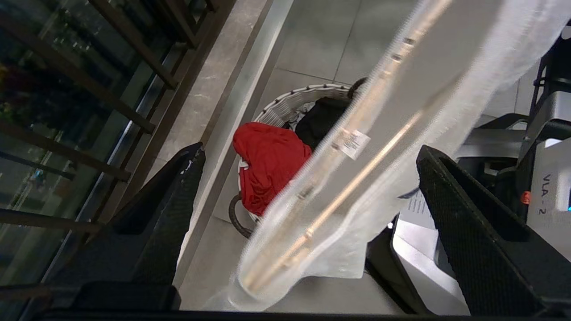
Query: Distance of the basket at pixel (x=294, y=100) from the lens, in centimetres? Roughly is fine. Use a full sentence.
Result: Seen from the camera, the basket at pixel (x=294, y=100) lies at a depth of 72 cm.
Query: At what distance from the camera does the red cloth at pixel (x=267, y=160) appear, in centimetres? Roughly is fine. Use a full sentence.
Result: From where the picture was taken, the red cloth at pixel (x=267, y=160) is about 61 cm away.
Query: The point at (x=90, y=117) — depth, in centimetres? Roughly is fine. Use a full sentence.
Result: The range from the camera to the point at (x=90, y=117) is 63 cm.
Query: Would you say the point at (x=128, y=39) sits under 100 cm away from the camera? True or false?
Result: true
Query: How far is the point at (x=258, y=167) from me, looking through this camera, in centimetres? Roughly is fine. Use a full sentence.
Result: The point at (x=258, y=167) appears at a camera distance of 62 cm.
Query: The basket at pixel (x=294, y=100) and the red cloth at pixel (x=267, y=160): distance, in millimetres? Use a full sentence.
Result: Going straight from the basket at pixel (x=294, y=100) to the red cloth at pixel (x=267, y=160) covers 196 mm.
